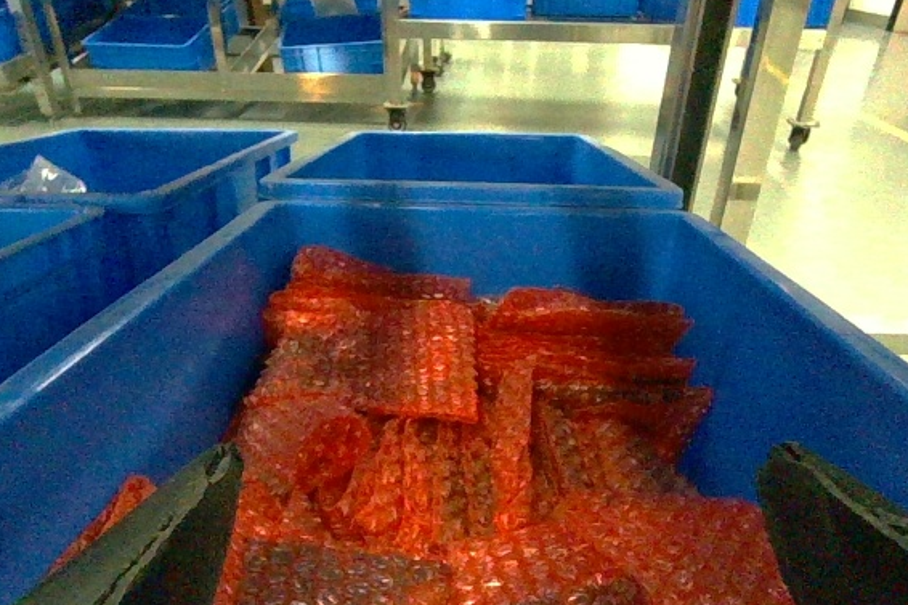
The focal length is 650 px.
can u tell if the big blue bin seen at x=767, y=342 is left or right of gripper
right

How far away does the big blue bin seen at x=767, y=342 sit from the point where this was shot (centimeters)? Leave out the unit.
35.6

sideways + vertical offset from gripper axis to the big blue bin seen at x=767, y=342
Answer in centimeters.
right: 16.9; down: 12.1

